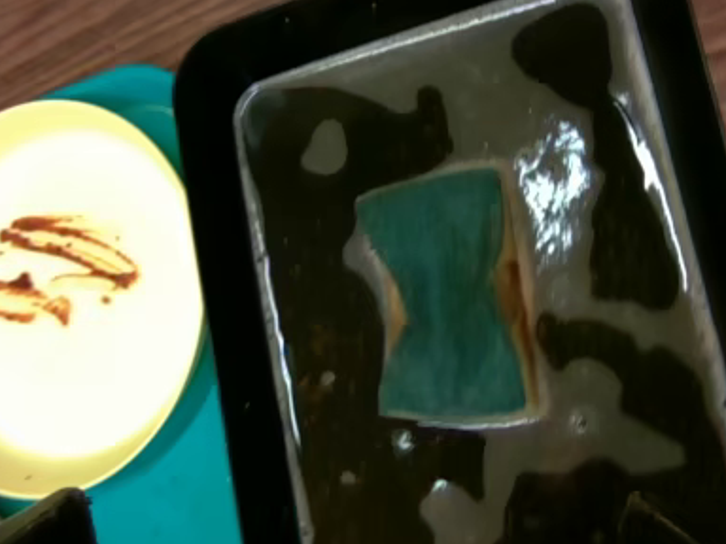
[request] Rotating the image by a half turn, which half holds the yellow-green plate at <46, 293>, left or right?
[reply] right
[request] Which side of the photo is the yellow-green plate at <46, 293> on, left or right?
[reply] left
